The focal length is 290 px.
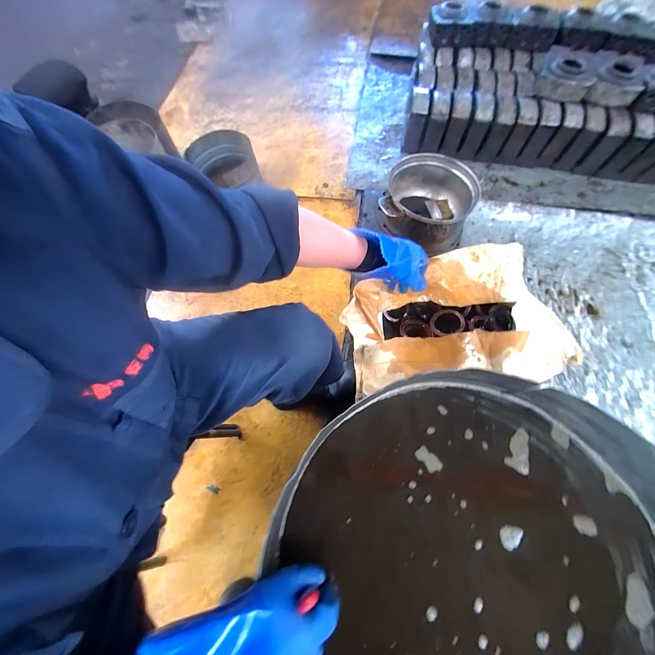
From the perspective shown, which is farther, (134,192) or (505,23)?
(505,23)

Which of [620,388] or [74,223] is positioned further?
[620,388]

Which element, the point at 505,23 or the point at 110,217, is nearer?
the point at 110,217

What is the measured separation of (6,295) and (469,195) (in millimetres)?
872

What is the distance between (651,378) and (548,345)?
0.314m

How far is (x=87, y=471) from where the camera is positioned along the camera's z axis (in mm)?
229

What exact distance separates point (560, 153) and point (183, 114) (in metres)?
1.658

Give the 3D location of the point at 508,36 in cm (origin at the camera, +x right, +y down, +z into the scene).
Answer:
(66.3, -106.4, 106.8)

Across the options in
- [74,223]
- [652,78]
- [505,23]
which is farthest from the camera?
[505,23]

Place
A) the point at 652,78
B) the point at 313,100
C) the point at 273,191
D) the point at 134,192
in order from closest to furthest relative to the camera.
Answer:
1. the point at 134,192
2. the point at 273,191
3. the point at 652,78
4. the point at 313,100

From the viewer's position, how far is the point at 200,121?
140.1cm

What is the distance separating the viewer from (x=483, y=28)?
1.074m

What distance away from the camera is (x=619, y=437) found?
413 mm

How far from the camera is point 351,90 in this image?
1.318 metres

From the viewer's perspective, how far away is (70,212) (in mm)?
175

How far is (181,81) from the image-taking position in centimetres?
143.5

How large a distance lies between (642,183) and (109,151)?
158.8 cm

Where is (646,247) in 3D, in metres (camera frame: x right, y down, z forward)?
(1.009, -0.252, 0.923)

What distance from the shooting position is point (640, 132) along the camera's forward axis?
0.941 m

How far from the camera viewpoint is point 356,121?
1239mm

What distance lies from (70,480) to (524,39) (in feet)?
5.549

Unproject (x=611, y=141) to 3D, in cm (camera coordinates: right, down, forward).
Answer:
(94.5, -61.9, 97.3)

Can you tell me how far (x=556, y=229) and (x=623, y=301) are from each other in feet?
0.956
